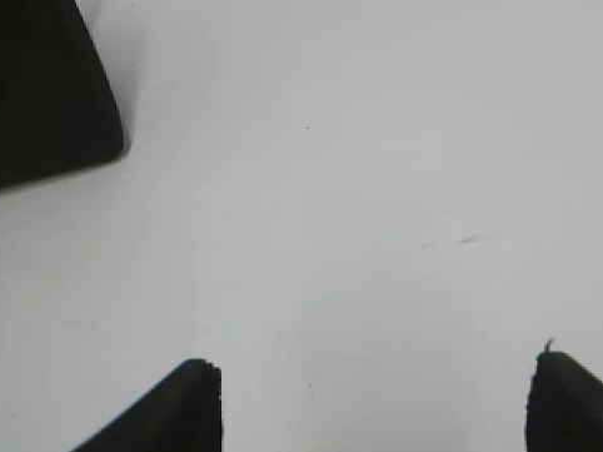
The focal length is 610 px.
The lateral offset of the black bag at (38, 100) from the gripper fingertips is 19.2 centimeters to the left.
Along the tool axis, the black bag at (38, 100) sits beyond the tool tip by 27.5 centimeters.
